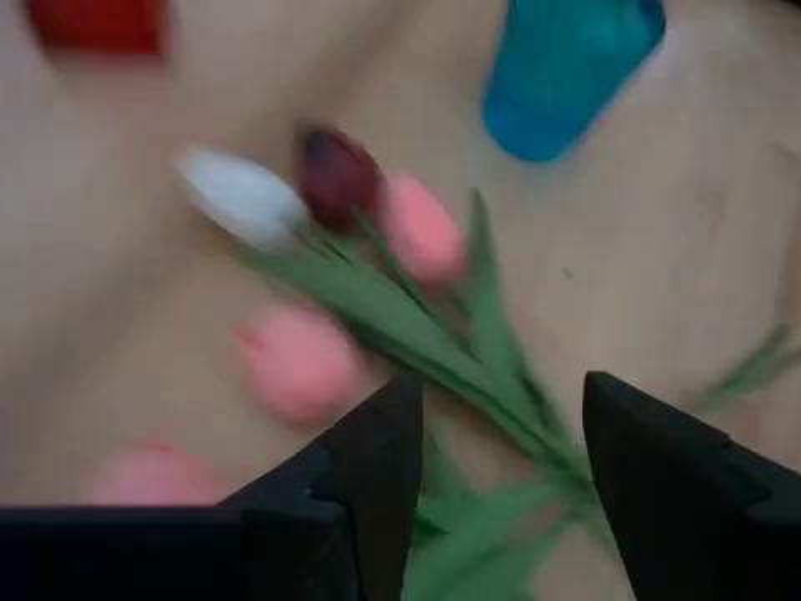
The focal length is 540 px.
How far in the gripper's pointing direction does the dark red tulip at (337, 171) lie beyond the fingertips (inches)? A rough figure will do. around 5 in
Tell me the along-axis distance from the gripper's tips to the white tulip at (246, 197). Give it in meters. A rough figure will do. around 0.11 m
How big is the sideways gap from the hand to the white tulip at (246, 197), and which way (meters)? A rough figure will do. left 0.09 m
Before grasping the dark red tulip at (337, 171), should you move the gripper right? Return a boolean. false
